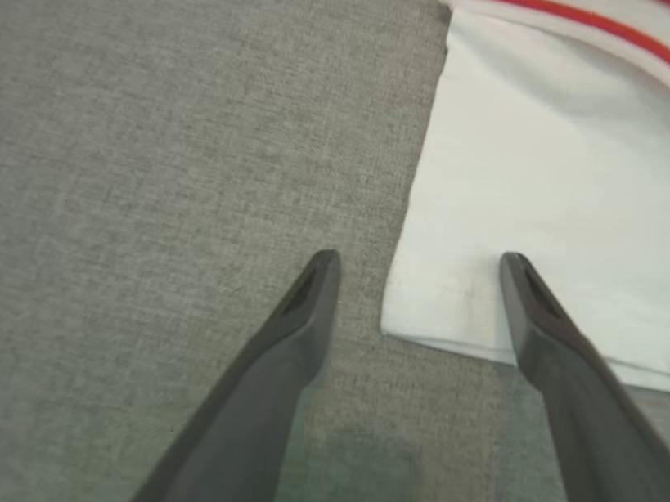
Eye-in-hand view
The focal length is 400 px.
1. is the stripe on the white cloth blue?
No, the stripe is red.
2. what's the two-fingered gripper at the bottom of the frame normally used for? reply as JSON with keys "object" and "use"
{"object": "two-fingered gripper", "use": "grasping and holding objects"}
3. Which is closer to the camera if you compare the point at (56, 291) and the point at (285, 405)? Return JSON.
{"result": "point at (285, 405)"}
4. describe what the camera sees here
Two dark gripper fingers are over a grey woven-looking surface, with one corner of a white cloth with a red stripe lying at the right.
